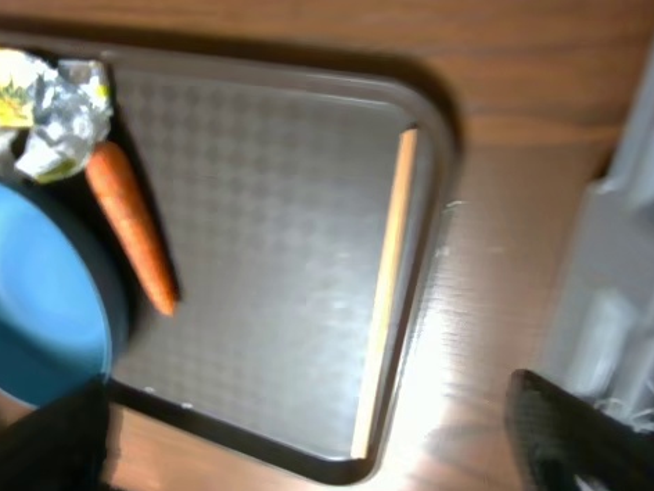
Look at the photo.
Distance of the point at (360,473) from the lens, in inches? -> 13.6 in
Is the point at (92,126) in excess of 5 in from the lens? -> yes
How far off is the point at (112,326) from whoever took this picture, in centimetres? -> 31.9 cm
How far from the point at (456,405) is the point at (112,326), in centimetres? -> 24.9 cm
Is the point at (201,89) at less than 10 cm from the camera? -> no
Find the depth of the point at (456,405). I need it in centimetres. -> 30.8 cm
